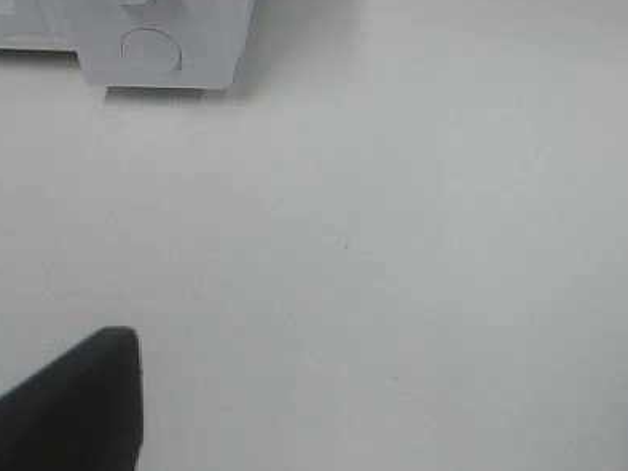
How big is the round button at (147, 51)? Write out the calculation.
True size ≈ 3.5 cm
Endpoints: (123, 51), (180, 51)
Apparent size = 180 − 123 = 57 px
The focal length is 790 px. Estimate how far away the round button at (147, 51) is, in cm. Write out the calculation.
Distance from the camera = focal length × true size / apparent size = 790 × 3.5 / 57 = 48.5 cm
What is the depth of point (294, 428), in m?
0.372
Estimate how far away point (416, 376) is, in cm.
39.2
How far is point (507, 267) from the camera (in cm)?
44.2
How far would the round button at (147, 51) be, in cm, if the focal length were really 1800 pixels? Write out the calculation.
Distance from the camera = focal length × true size / apparent size = 1800 × 3.5 / 57 = 110.5 cm
